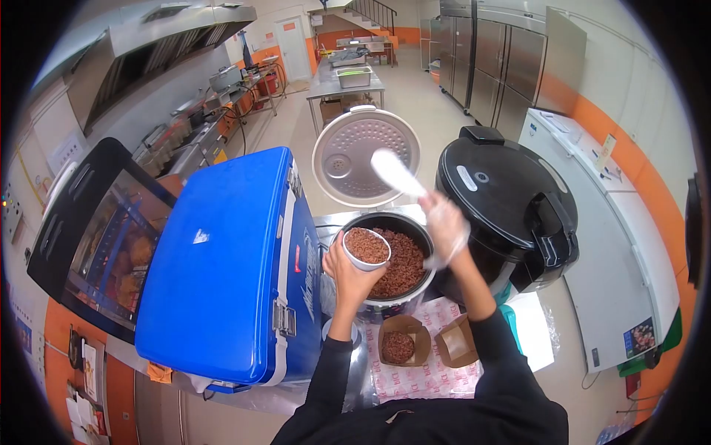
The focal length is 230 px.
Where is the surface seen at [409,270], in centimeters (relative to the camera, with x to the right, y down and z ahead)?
(13.3, 9.8, 55.3)

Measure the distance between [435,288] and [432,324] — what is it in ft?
0.369

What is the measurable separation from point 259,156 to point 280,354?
431 millimetres

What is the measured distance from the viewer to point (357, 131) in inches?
18.12

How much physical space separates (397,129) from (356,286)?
13.43 inches

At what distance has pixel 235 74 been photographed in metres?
2.491

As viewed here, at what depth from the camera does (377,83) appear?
182.9 centimetres

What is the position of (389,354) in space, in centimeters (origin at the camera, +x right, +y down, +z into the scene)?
(8.6, 31.1, 51.0)

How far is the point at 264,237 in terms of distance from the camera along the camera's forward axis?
1.142ft

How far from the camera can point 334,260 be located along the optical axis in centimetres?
41.9

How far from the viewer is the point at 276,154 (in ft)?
1.587

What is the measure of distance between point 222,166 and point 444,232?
0.520 metres

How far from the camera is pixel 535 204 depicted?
35.1cm

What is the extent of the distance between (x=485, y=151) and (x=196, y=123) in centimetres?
263.5

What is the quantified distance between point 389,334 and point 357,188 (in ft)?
1.279

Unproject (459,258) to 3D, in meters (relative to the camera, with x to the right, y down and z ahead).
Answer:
(0.151, 0.040, 0.306)

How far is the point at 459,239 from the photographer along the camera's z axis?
11.90 inches

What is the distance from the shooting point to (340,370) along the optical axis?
0.364 metres
